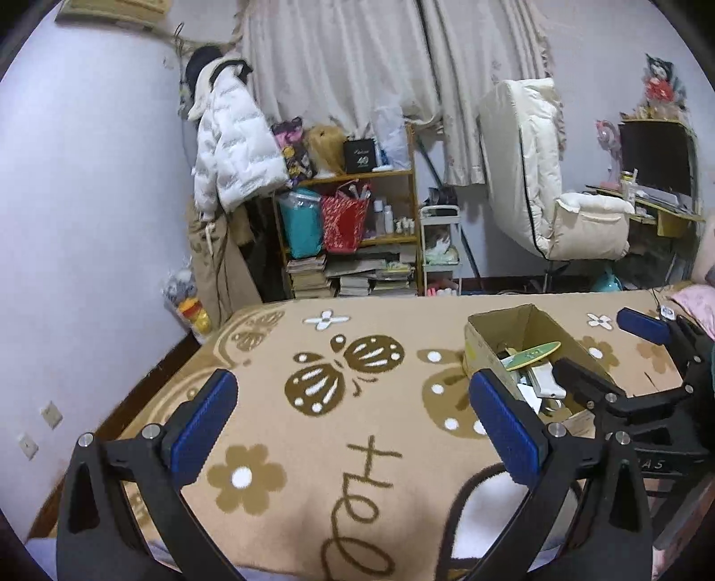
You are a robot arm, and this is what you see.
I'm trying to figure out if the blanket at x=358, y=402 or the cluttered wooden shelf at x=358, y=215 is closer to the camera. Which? the blanket
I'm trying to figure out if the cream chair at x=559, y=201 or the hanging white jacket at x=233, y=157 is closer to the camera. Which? the cream chair
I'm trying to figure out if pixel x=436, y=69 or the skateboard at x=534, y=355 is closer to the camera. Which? the skateboard at x=534, y=355
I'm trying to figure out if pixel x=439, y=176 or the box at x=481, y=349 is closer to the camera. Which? the box at x=481, y=349
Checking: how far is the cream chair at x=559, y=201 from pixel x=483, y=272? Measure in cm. 91.7 cm
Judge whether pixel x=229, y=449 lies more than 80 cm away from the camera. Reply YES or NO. NO
